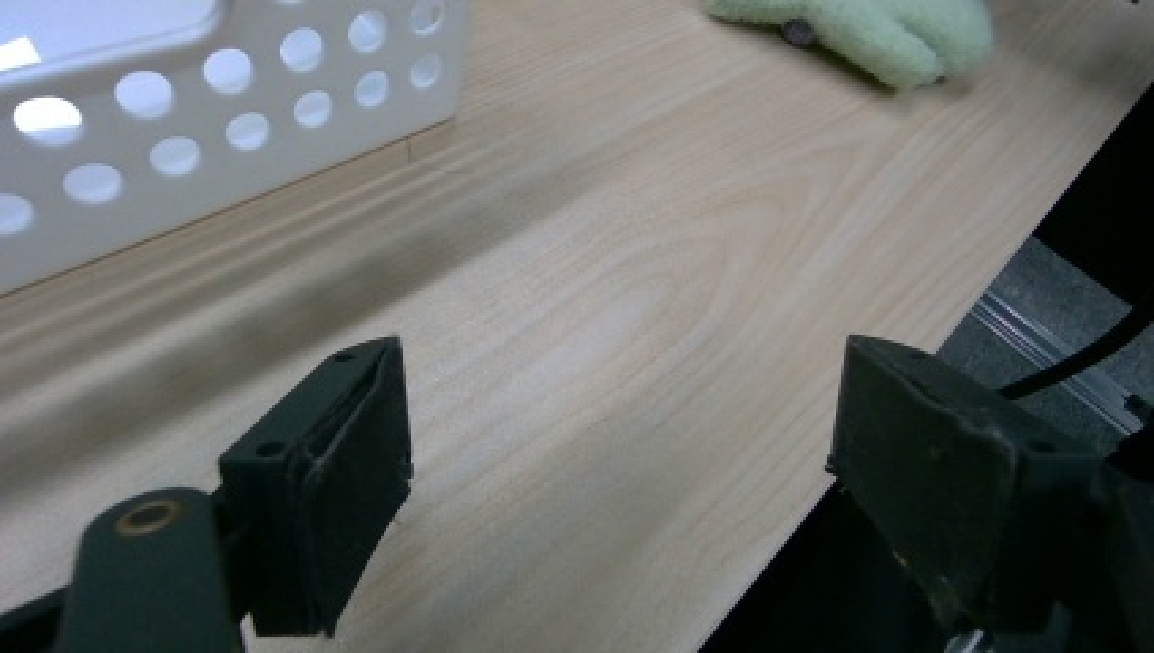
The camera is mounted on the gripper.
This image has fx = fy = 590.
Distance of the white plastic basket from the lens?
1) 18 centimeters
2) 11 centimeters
2) 11 centimeters
